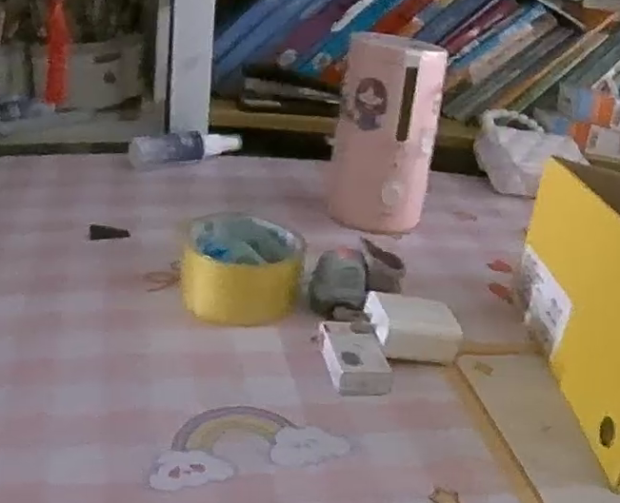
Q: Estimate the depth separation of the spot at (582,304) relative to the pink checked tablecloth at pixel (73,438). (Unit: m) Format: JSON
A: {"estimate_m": 0.087}
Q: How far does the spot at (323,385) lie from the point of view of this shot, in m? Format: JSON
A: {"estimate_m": 0.400}
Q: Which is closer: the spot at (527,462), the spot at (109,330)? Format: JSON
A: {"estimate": "spot at (527,462)"}
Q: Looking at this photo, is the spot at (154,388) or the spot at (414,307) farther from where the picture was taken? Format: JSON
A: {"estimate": "spot at (414,307)"}
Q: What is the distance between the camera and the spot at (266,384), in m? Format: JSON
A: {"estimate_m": 0.393}
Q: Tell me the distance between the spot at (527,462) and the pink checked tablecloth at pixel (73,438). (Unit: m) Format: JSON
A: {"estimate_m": 0.239}
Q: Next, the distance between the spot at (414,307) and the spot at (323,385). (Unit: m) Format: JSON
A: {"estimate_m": 0.081}
